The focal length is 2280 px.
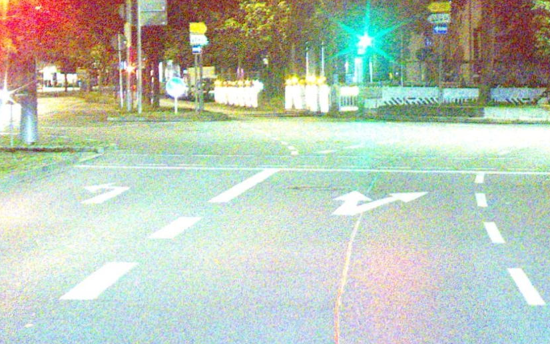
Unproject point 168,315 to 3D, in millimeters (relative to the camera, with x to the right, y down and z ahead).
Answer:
(-700, 933, 14952)

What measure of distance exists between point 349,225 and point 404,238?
169cm

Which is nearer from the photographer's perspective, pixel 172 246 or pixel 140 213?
pixel 172 246

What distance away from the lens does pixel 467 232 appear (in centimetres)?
2295

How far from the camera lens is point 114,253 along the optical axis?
20.0 meters

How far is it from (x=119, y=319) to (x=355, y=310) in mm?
1819

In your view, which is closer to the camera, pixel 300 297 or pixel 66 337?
pixel 66 337

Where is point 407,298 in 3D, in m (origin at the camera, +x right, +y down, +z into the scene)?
(0.95, 0.90, 16.44)

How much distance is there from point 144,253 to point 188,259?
2.73ft

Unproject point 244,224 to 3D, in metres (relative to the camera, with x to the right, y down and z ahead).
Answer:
(-0.31, 0.54, 23.72)

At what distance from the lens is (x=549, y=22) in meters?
78.7

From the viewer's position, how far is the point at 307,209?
87.5ft

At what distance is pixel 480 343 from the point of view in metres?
13.7

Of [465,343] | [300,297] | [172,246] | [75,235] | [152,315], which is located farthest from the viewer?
[75,235]

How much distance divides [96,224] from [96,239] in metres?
1.97

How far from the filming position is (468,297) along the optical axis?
16.7 metres

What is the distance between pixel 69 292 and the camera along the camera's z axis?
16567 millimetres

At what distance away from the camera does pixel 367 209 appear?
87.3ft

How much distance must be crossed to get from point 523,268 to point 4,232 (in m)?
5.75

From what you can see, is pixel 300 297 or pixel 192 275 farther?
pixel 192 275

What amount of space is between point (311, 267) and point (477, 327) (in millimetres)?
4240

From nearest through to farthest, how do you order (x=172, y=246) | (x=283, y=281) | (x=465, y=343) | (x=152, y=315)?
(x=465, y=343) → (x=152, y=315) → (x=283, y=281) → (x=172, y=246)

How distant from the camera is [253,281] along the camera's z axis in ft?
57.1
